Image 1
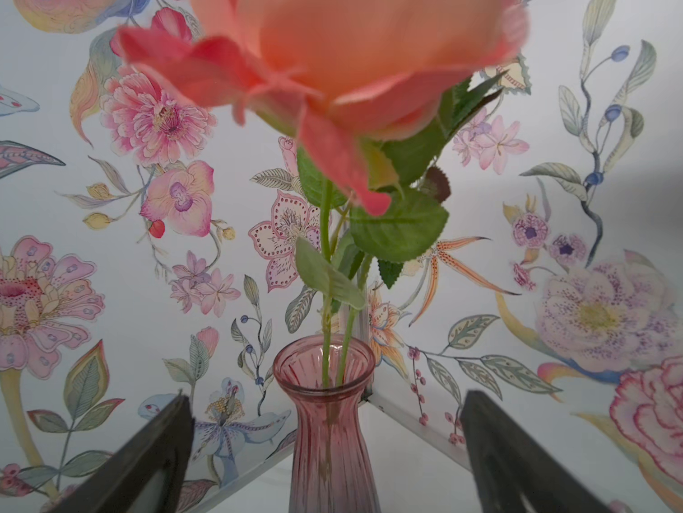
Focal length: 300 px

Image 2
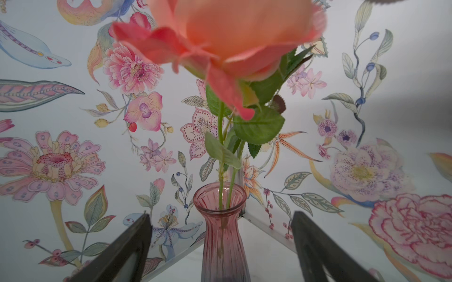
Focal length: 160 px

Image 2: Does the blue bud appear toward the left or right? right
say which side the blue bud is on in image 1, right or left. right
